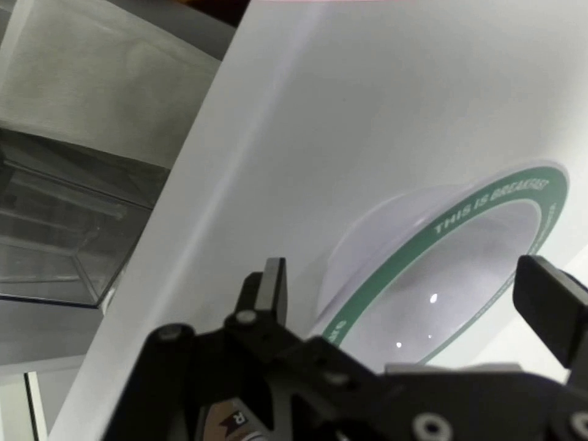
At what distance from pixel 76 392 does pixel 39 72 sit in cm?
17.8

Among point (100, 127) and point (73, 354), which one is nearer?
point (100, 127)

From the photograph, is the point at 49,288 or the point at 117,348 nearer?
the point at 117,348

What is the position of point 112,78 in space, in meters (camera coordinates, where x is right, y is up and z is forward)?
(-0.115, 0.091, 0.274)

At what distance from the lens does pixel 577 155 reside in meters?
0.302

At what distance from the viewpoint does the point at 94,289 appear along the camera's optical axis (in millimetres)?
302

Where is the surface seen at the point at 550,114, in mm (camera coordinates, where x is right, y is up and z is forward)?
(147, 61, 233)

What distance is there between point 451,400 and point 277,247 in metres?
0.108

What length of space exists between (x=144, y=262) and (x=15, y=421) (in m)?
0.263

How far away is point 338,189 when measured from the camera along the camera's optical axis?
0.174 metres

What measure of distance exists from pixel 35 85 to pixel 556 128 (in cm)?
31.2

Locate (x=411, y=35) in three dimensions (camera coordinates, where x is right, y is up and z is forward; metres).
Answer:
(0.040, 0.063, 0.139)

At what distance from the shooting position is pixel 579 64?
8.38 inches

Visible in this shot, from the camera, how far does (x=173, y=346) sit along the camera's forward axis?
0.104m

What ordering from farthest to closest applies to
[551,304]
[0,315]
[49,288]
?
1. [0,315]
2. [49,288]
3. [551,304]

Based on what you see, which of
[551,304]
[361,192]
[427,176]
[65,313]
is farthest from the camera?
[65,313]

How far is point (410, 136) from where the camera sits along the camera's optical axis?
176 mm

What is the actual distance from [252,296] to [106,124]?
0.708 feet

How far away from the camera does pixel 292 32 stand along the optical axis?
0.411 ft

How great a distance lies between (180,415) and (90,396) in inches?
5.93

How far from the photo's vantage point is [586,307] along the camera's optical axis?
113 mm

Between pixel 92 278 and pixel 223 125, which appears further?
pixel 92 278

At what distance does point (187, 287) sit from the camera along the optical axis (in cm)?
16.6
